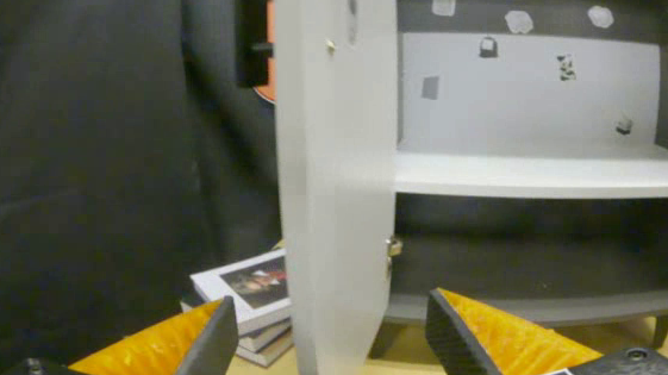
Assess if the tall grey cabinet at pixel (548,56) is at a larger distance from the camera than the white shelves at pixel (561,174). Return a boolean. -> true
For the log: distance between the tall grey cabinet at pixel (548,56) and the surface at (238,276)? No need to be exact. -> 65 centimeters
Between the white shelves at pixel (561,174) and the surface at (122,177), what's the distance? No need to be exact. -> 84 centimeters
